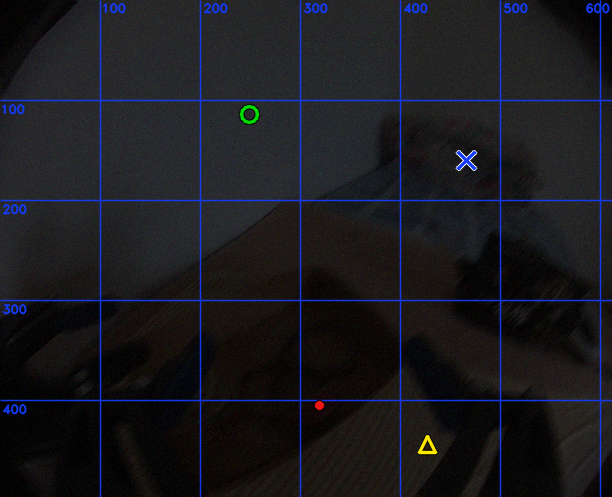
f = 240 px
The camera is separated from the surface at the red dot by 17.1 centimeters.
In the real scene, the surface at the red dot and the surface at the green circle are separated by 47.0 centimeters, point to point.
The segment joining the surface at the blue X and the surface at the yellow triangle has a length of 102.3 centimeters.
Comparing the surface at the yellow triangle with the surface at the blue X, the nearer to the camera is the surface at the yellow triangle.
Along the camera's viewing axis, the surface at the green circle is 37.3 centimeters out.
